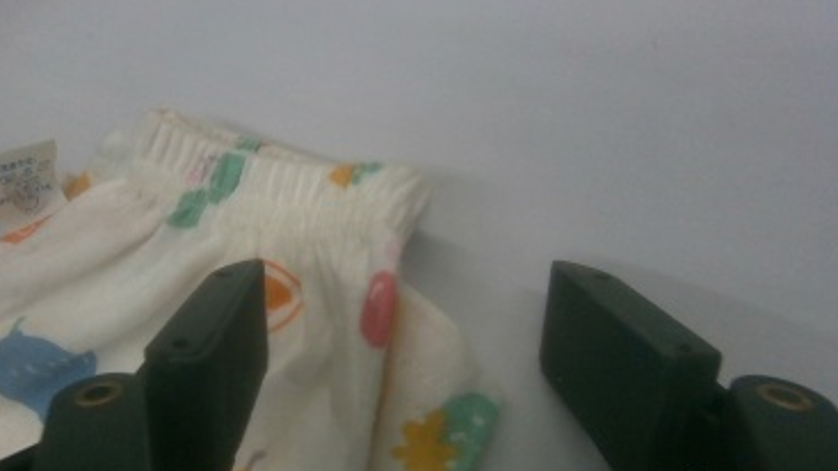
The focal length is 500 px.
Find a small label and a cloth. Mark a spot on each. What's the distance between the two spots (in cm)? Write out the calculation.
Small label: pixel (23, 184), depth ≈ 14.9 cm
Cloth: pixel (204, 197), depth ≈ 13.1 cm
Gap across the image ≈ 6.1 cm
Depth gap = 14.9 − 13.1 = 1.8 cm
Distance = √(gap across the image² + depth gap²) = √(6.1² + 1.8²) = 6.4 cm
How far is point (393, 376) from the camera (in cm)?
9.4
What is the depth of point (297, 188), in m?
0.121
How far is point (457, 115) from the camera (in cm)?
14.0
